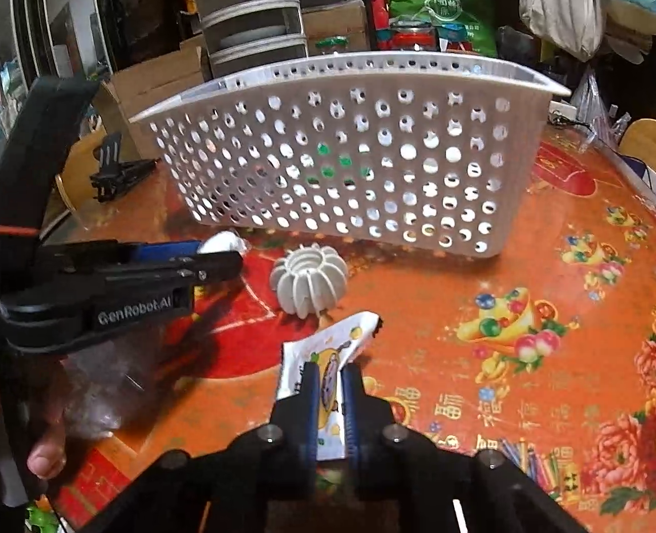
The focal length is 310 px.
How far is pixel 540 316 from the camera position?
0.156m

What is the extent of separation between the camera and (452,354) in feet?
0.493

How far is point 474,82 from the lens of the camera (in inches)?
4.26

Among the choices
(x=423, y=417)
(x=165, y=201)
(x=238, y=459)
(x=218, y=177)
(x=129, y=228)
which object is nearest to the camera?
(x=238, y=459)

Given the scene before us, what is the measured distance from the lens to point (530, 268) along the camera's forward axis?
0.185 metres

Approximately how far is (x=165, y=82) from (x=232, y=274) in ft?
1.716

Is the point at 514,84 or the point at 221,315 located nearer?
the point at 514,84

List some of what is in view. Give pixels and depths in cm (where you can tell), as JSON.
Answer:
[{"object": "cartoon-printed snack packet", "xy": [338, 338], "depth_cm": 14.5}, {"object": "white ribbed ball", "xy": [310, 287], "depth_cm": 15.7}, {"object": "clear plastic bag", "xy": [100, 394]}]

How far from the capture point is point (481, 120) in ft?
0.398

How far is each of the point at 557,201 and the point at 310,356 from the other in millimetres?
277

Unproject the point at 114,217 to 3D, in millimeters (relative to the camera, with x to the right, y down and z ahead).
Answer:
(-299, -75, 360)

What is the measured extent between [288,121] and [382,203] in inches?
2.83

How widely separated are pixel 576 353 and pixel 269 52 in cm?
72.5

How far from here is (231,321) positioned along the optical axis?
0.191m

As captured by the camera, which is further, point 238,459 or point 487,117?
point 487,117

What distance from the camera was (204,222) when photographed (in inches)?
10.38

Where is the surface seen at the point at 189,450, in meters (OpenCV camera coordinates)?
(-0.072, 0.093, 0.128)

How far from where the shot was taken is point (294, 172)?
7.34 inches
